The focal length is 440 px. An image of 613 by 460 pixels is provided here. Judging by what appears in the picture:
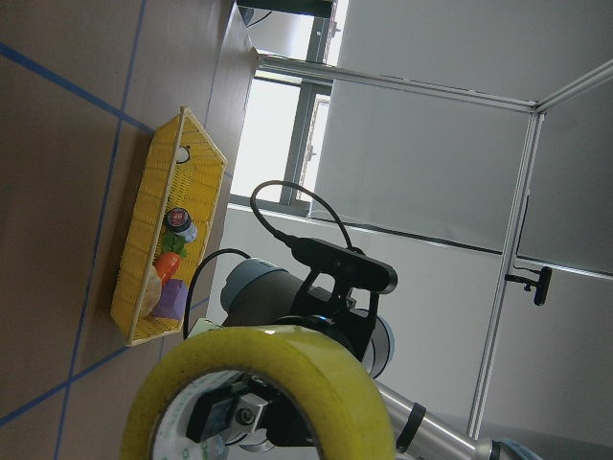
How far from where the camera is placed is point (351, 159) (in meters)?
2.71

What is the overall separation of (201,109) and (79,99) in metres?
0.46

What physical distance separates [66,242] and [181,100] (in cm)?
40.0

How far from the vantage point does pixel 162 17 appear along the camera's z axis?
707mm

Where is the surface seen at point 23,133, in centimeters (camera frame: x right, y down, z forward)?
(-29.0, -10.1, 45.4)

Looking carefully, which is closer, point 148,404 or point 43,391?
point 148,404

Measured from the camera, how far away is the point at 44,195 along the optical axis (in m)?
0.51

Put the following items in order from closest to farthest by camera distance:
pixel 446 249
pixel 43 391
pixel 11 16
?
pixel 11 16, pixel 43 391, pixel 446 249

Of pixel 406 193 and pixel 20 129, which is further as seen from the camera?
pixel 406 193

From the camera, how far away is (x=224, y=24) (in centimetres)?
102.3

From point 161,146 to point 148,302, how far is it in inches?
10.46

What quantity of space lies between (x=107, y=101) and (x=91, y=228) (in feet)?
0.58

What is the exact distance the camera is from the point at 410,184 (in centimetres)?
268.8

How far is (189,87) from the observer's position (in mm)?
887

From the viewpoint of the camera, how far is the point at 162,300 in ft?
2.81

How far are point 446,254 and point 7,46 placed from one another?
2.50 m

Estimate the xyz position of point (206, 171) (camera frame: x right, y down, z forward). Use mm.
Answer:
(-221, -135, 984)

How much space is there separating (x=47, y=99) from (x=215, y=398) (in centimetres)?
41.3

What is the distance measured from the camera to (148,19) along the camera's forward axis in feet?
2.19

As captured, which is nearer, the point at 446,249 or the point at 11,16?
the point at 11,16

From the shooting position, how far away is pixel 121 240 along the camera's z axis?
0.72m

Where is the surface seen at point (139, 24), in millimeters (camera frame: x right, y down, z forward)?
(-241, -299, 640)

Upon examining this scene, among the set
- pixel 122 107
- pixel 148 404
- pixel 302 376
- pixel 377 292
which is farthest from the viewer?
pixel 122 107
